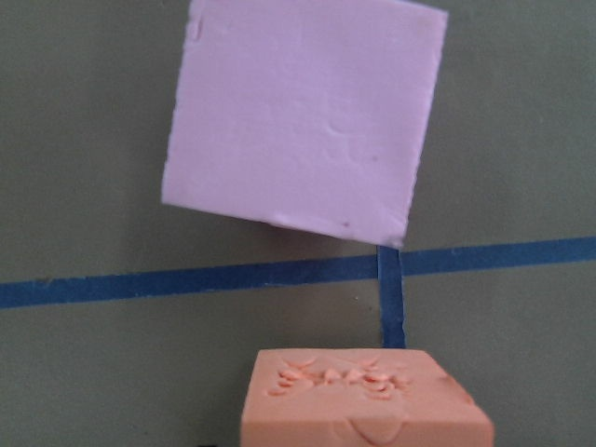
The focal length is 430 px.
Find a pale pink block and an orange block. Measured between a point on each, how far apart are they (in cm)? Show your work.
Pale pink block: at (299, 120), depth ≈ 10.6 cm
Orange block: at (363, 411), depth ≈ 10.6 cm
Gap across the image ≈ 7.3 cm
Depth gap = 10.6 - 10.6 = 0.0 cm
Straight-line distance = √(gap across the image² + depth gap²) = √(7.3² + 0.0²) = 7.3 cm
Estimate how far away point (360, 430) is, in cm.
10.2
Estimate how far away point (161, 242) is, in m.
0.166
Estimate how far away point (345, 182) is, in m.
0.108
